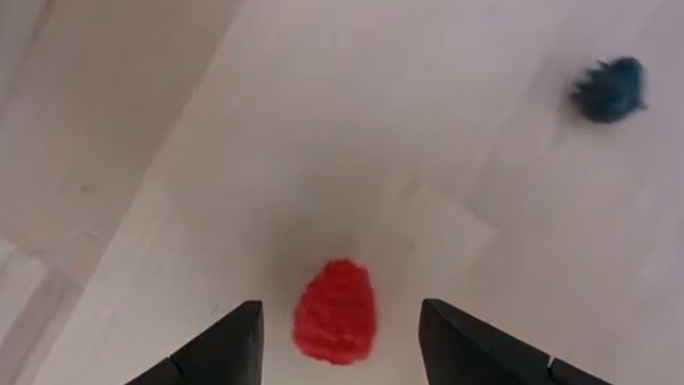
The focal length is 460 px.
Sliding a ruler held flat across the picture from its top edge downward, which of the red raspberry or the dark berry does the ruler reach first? The dark berry.
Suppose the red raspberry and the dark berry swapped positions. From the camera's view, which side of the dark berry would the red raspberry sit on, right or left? Right.
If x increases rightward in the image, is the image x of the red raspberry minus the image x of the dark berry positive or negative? Negative.
